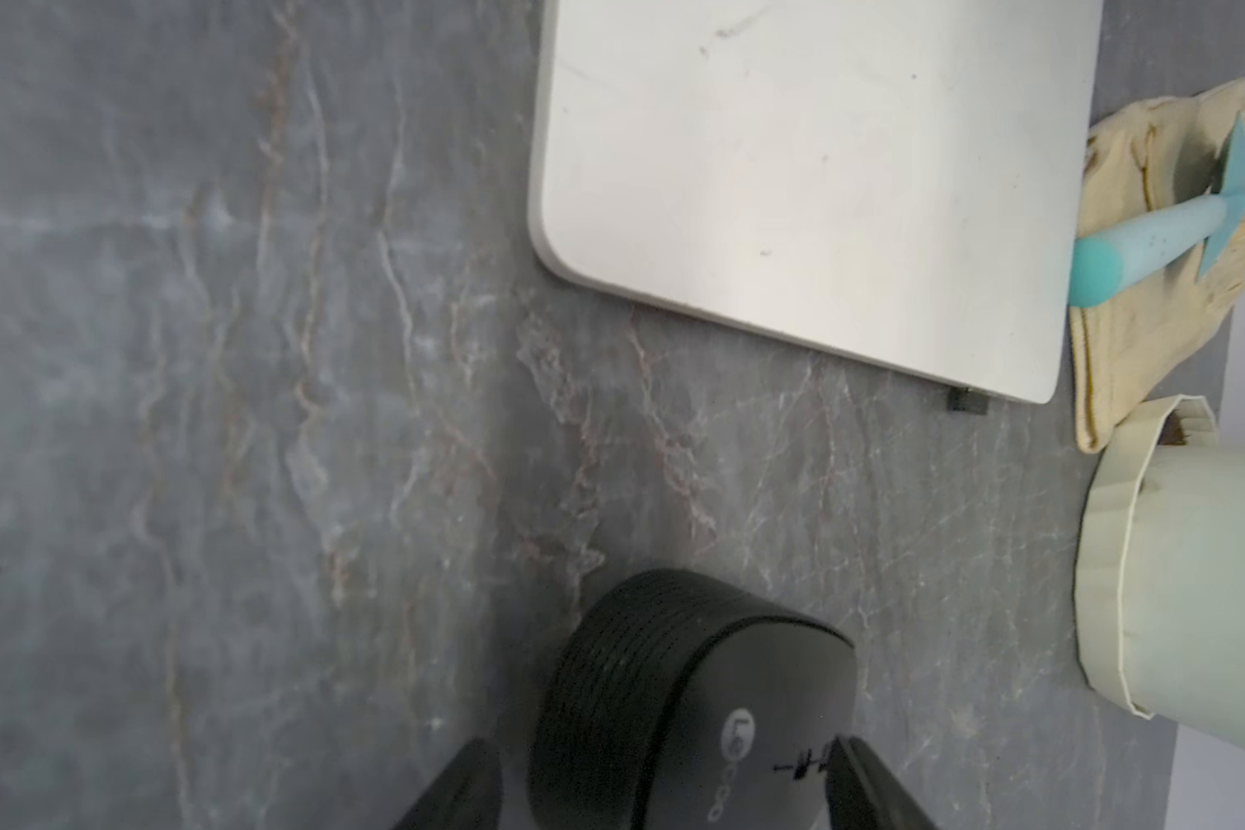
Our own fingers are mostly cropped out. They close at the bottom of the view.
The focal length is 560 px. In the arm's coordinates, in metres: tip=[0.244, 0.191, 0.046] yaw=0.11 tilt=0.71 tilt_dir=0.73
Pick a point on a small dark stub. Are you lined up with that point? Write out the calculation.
Small dark stub: at (968, 400)
Going straight down, the gripper lands at: (658, 772)
Offset right in the image ≈ 0.148 m
Offset up in the image ≈ 0.063 m
Image right, in the arm's axes = (cos(yaw), sin(yaw)) = (cos(0.11), sin(0.11)) = (0.994, 0.110)
Image up, in the arm's axes = (-sin(yaw), cos(yaw)) = (-0.110, 0.994)
Move = offset right × image right + offset up × image up = 0.148 × (0.994, 0.110) + 0.063 × (-0.110, 0.994) = (0.140, 0.079) m
Target = tip + move = (0.244, 0.191) + (0.140, 0.079) = (0.384, 0.270) m
Length of the move = √(0.140² + 0.079²) = 0.161 m
Lined up (within 0.02 m)? 0.161 ≥ 0.02, so no
